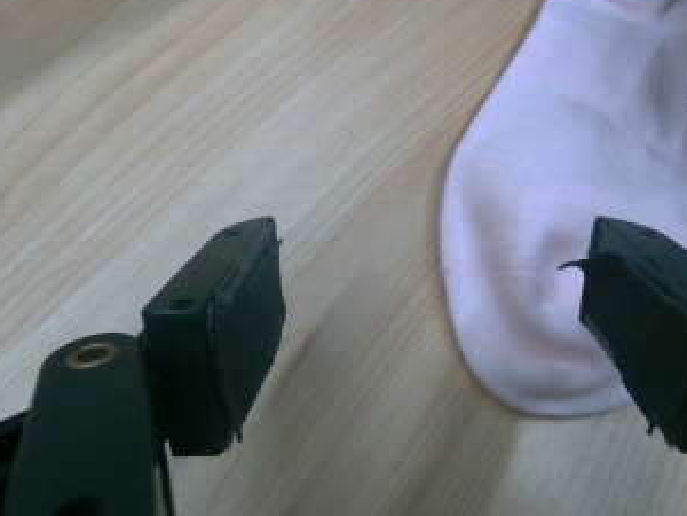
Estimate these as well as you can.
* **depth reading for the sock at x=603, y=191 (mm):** 123
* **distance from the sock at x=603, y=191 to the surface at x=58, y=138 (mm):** 146
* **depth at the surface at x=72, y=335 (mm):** 119
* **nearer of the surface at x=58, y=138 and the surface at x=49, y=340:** surface at x=49, y=340
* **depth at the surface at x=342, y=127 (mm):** 148
